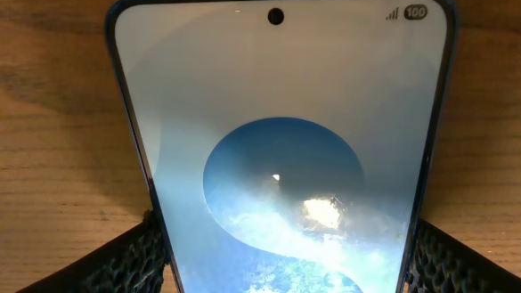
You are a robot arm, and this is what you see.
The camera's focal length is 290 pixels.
Determine the vertical component, in the gripper camera image, of the phone at (x=277, y=150)'s offset from the gripper's pointing line. I need it in inches.
Answer:
Up: 1.4in
